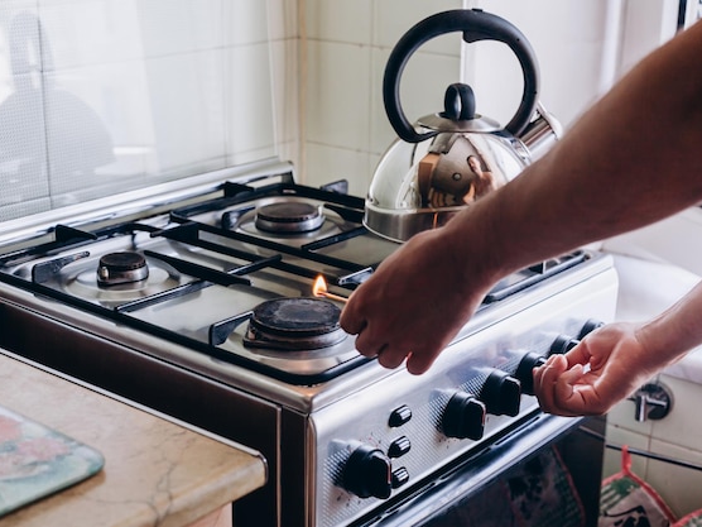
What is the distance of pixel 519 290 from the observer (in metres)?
1.39

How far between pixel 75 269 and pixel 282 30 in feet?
2.34

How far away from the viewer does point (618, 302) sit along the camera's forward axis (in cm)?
192

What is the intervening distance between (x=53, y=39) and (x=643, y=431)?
1166 millimetres

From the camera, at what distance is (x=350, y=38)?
1914 mm

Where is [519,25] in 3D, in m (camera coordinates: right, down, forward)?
(0.30, -0.42, 1.85)

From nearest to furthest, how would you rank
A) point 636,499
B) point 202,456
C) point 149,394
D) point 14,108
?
point 202,456 → point 149,394 → point 14,108 → point 636,499

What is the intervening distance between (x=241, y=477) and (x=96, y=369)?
364 mm

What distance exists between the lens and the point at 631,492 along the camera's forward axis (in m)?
1.80

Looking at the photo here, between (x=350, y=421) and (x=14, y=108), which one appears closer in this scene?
(x=350, y=421)

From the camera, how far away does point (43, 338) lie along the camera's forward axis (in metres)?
1.26

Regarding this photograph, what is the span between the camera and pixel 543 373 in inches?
49.7

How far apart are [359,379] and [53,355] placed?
396 millimetres

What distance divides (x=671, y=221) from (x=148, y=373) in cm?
125

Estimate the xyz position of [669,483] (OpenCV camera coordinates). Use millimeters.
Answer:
(550, 379, 1815)

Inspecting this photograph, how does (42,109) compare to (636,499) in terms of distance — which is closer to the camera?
(42,109)

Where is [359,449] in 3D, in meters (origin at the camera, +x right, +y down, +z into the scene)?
(0.01, 0.20, 1.12)

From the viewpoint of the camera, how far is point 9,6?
1447 mm

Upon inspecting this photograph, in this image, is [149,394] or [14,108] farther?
[14,108]

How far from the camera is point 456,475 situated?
1.30 metres

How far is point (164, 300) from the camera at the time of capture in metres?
1.29

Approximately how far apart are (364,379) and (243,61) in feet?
2.89

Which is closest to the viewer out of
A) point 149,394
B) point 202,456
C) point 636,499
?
point 202,456
